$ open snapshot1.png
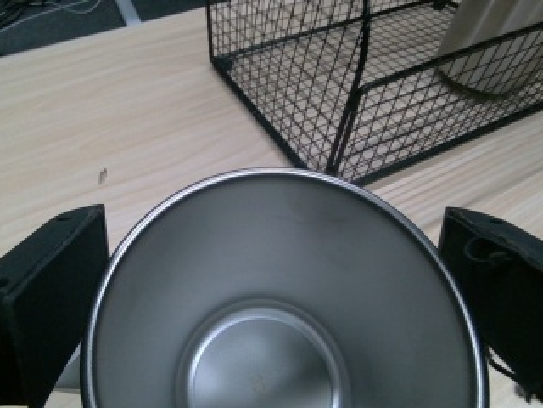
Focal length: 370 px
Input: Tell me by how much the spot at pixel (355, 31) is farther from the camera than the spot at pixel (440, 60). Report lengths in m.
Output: 0.214
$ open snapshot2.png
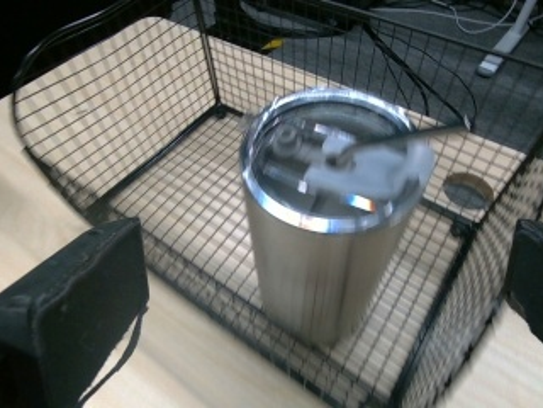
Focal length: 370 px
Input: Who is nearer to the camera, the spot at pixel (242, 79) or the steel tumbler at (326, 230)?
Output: steel tumbler at (326, 230)
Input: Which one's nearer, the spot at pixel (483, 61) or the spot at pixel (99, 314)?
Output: spot at pixel (99, 314)
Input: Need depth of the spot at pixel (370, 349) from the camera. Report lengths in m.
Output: 0.278
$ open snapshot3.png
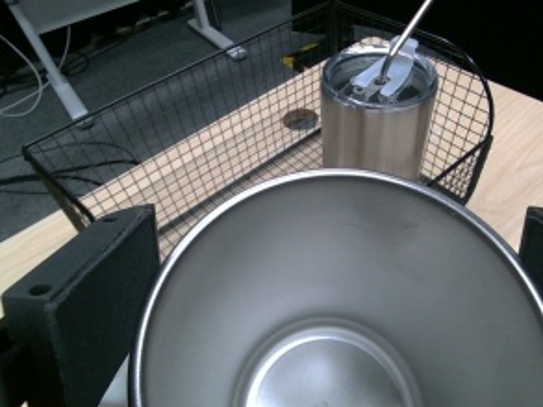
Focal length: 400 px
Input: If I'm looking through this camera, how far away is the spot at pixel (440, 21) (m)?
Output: 0.971
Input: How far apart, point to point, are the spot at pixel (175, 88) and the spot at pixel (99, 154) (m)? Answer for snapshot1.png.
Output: 0.103
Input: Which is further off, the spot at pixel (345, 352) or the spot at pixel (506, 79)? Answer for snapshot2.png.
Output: spot at pixel (506, 79)
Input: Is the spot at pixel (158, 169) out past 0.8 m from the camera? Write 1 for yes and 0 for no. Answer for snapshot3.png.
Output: 0
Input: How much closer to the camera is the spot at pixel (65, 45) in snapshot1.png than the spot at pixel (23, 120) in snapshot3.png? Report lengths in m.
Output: 1.382
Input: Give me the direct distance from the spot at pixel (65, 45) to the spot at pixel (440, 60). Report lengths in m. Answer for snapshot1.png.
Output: 0.380
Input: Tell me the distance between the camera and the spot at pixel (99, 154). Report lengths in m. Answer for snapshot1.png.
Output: 0.295
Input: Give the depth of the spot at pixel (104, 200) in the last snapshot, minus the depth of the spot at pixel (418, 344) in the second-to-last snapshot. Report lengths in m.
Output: 0.216
